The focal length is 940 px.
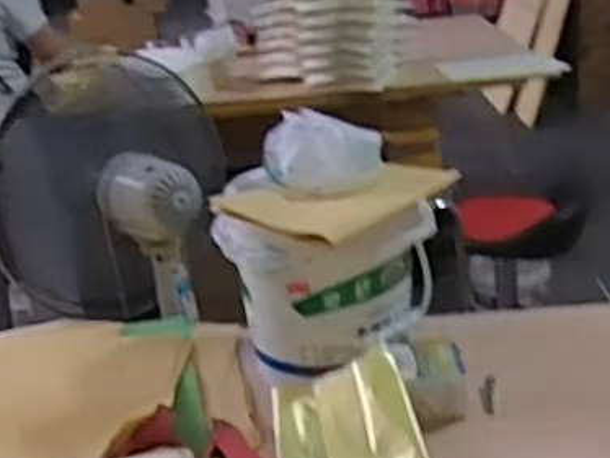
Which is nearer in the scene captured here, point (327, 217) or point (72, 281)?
point (327, 217)

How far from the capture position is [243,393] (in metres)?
1.259

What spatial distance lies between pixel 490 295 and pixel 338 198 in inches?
62.64

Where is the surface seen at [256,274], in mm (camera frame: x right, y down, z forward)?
(-61, 58, 1198)

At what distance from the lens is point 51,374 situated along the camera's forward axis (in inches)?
52.62

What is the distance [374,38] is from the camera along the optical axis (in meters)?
2.689

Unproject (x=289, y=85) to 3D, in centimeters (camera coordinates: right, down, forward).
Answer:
(-4.6, -43.2, 284.7)

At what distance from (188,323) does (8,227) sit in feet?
4.104

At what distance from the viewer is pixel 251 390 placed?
4.163 feet

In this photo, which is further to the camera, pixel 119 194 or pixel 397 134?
pixel 397 134

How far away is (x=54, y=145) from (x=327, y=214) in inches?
60.54

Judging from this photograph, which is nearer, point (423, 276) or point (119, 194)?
point (423, 276)

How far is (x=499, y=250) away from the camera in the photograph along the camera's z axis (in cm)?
230.6

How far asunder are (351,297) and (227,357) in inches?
10.23

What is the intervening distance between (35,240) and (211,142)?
3.497ft

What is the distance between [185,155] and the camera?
167.7 centimetres

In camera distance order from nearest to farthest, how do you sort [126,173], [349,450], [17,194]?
[349,450] → [126,173] → [17,194]

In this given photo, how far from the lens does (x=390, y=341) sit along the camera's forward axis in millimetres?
1213

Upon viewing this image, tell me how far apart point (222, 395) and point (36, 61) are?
146.2cm

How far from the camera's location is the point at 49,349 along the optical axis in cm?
142.9

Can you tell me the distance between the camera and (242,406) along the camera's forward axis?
48.36 inches

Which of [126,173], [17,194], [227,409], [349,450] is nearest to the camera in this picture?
[349,450]

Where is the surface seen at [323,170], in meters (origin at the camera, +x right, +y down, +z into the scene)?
(0.024, -0.074, 1.183)
